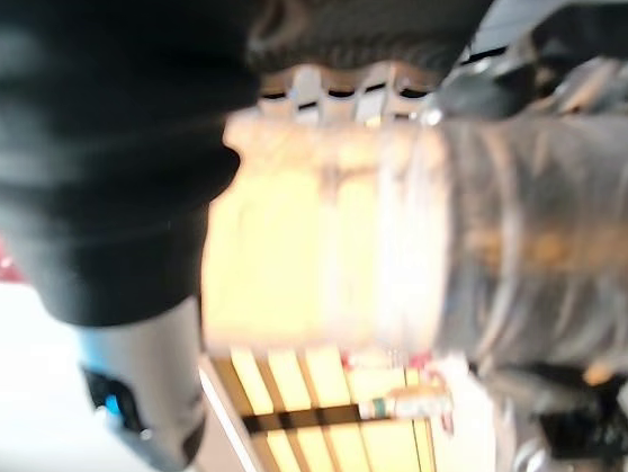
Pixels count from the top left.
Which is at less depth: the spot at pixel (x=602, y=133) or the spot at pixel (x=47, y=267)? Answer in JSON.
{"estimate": "spot at pixel (x=47, y=267)"}

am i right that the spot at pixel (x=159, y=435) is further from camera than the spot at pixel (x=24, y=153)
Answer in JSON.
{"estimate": true}

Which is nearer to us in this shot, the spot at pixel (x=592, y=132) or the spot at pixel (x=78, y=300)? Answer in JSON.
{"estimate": "spot at pixel (x=78, y=300)"}

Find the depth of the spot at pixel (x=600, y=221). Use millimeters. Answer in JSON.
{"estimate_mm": 96}

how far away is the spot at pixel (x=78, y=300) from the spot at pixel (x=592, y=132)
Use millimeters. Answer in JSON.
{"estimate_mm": 131}

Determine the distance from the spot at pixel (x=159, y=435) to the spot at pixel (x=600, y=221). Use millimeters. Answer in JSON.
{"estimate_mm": 123}

